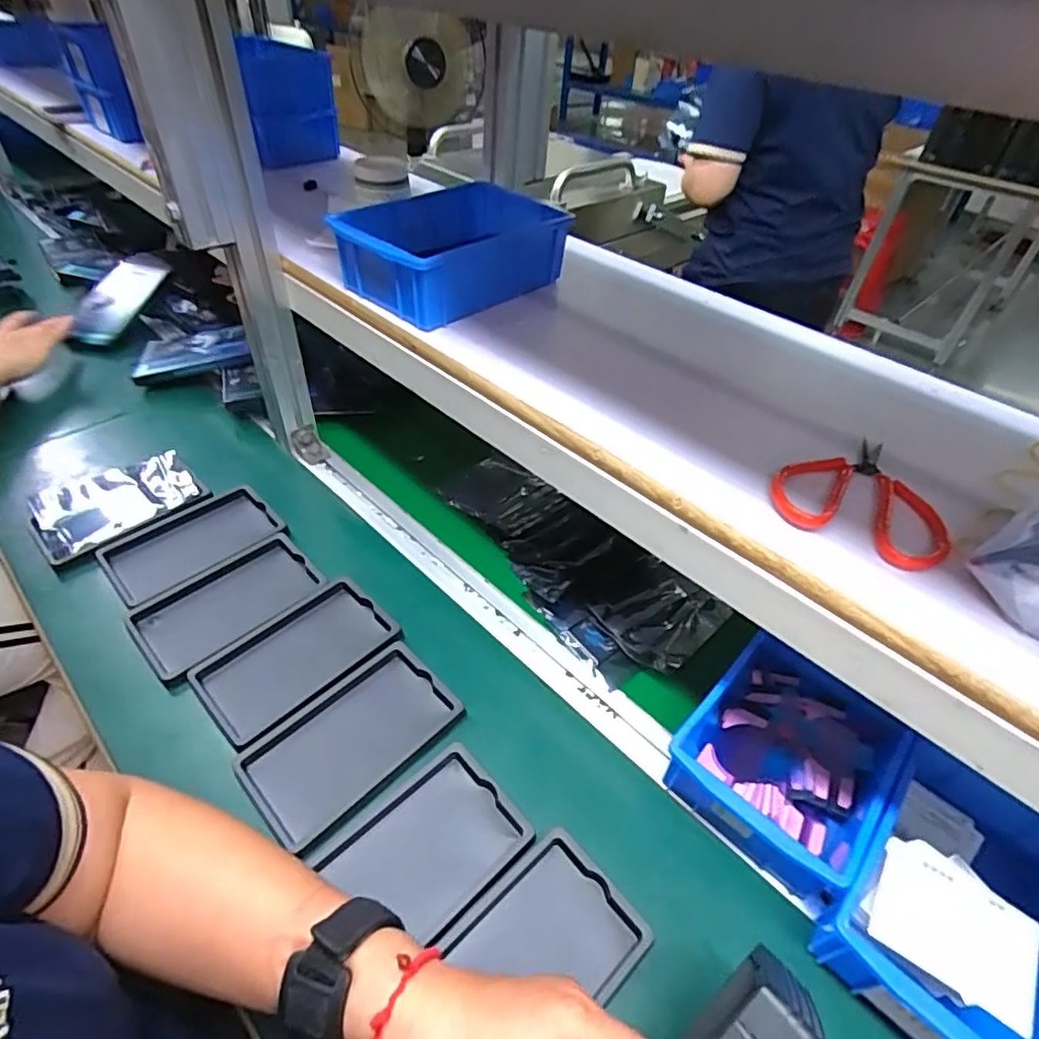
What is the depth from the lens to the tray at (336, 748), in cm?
47.6
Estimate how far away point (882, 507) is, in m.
0.38
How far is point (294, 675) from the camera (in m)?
0.52
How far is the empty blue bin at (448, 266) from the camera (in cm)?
56.2
